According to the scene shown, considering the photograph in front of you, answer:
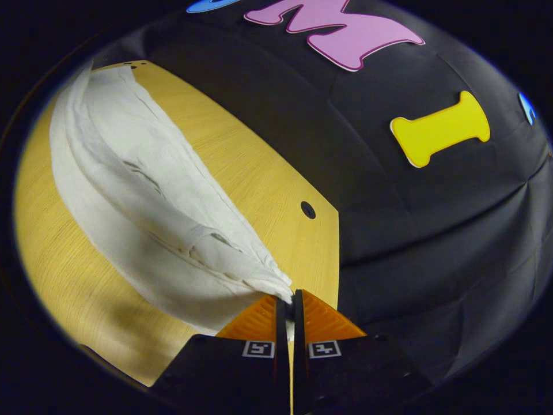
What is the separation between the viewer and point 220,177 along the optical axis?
13.14 inches

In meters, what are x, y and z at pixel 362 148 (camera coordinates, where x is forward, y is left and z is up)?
(0.407, -0.212, 0.169)

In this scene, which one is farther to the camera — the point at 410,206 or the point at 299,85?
the point at 410,206

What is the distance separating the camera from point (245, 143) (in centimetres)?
44.9

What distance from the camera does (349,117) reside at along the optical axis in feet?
1.17

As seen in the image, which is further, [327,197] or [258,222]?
[327,197]

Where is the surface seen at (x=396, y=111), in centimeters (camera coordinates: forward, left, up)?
(29.8, -26.4, 25.1)

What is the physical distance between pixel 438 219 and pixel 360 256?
15.14 inches

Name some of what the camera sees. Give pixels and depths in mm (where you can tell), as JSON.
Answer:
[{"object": "trousers", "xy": [149, 196]}, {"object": "tabletop", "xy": [276, 173], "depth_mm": 463}]

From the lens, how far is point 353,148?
1.365ft

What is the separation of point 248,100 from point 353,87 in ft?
0.89

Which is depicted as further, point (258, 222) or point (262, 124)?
point (262, 124)

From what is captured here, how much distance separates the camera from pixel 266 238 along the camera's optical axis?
12.80 inches

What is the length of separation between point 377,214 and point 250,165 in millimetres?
446

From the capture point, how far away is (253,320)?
0.09m

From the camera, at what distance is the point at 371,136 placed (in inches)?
14.58

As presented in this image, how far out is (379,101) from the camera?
0.970ft

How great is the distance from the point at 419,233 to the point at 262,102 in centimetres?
71.5
